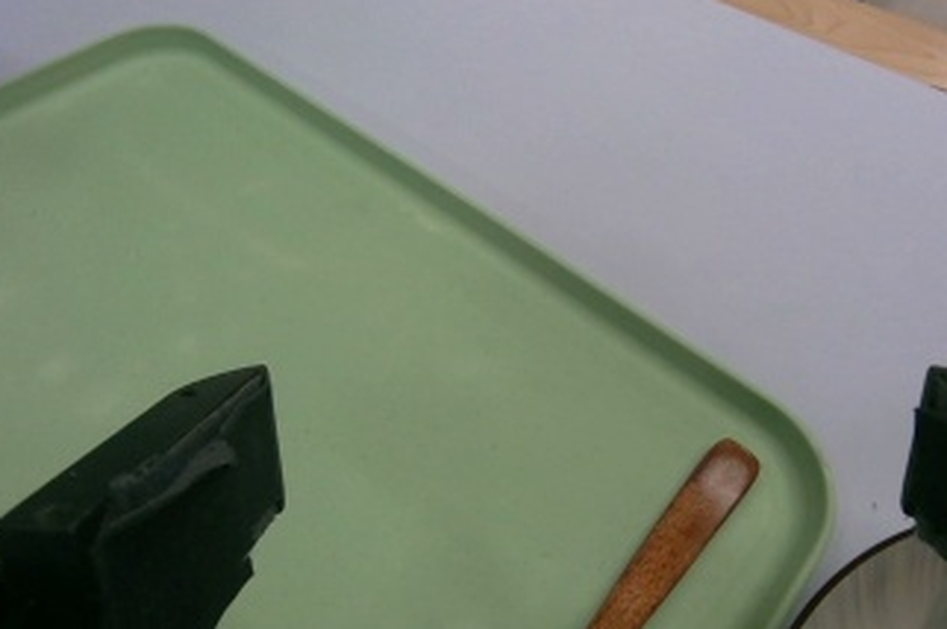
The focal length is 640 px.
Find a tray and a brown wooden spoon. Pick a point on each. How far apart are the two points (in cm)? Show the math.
Tray: pixel (174, 233), depth: about 25.2 cm
Brown wooden spoon: pixel (719, 483), depth: about 19.5 cm
Difference in the image plane: about 21.7 cm
Depth difference = 25.2 - 19.5 = 5.7 cm
Straight-line distance = sqrt(difference in the image plane^2 + depth difference^2) = sqrt(21.7^2 + 5.7^2) = 22.4 cm
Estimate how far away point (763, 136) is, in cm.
30.0
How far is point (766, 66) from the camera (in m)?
0.331
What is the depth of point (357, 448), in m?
0.204
